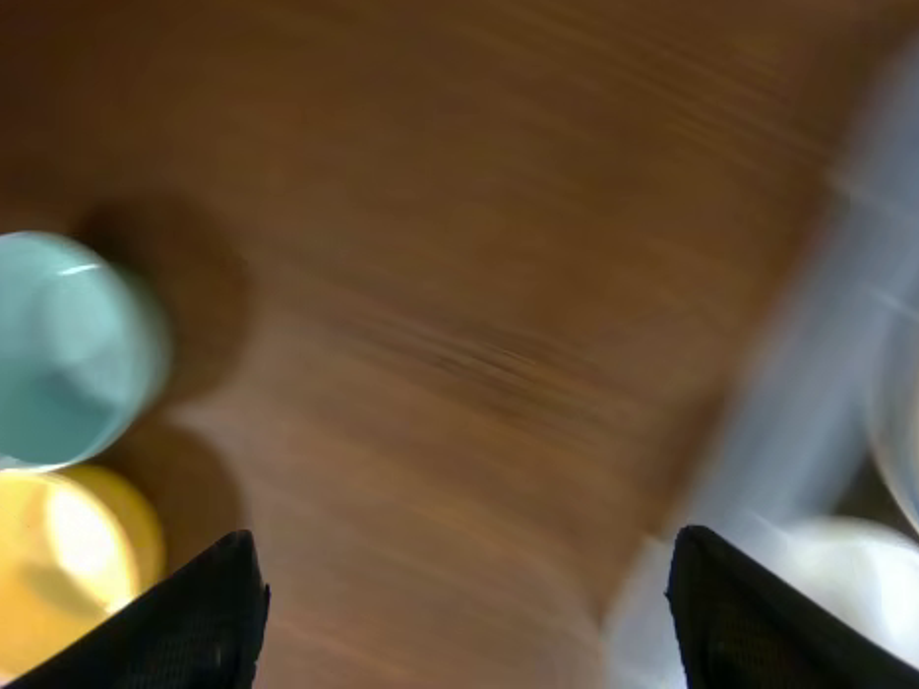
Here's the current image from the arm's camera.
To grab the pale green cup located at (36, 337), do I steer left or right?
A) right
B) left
B
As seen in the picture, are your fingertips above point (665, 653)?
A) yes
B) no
A
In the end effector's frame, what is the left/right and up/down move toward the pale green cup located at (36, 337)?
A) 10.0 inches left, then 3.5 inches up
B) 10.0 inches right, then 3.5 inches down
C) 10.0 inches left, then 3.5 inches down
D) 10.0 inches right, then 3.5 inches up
C
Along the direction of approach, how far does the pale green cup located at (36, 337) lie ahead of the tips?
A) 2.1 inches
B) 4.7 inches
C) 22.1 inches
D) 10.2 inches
D
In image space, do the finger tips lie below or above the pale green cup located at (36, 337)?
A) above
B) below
B
